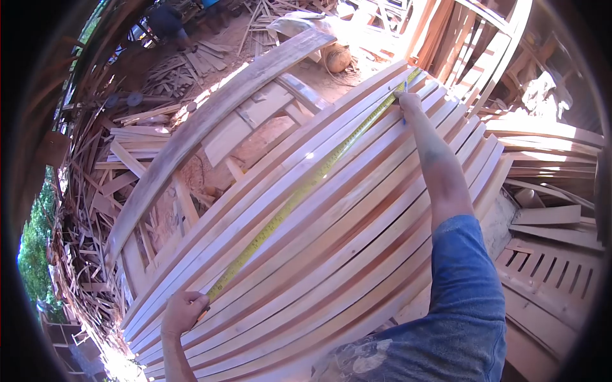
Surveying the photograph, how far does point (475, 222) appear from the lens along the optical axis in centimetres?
22.4

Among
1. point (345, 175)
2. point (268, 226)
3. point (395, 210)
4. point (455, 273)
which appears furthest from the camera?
point (345, 175)

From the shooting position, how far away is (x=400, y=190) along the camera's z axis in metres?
0.451

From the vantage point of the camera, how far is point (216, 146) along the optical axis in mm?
757

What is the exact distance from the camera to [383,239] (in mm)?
433

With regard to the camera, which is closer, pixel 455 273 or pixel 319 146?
pixel 455 273

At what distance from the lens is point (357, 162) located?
49.3 cm

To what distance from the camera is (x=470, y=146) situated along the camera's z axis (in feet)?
1.412

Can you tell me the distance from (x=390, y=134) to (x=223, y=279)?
54.3 centimetres

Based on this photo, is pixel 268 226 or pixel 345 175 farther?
pixel 345 175

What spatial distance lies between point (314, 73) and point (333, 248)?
6.054 ft

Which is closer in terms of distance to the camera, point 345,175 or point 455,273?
point 455,273

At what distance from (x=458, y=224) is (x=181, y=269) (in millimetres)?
755

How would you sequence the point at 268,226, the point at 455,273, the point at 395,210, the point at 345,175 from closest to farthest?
1. the point at 455,273
2. the point at 268,226
3. the point at 395,210
4. the point at 345,175

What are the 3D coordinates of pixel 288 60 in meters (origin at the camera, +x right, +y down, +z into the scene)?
(-0.109, -0.653, 0.767)

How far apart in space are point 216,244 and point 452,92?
2089 mm

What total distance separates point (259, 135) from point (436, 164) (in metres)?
1.662

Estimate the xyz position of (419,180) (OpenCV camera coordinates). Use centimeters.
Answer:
(27.7, -4.3, 44.7)

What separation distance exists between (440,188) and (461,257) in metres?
0.142

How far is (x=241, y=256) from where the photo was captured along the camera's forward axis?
1.203ft

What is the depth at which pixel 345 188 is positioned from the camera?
481 millimetres

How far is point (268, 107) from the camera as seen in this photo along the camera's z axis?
0.753m

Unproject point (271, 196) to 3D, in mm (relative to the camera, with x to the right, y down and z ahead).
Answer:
(-109, -2, 523)
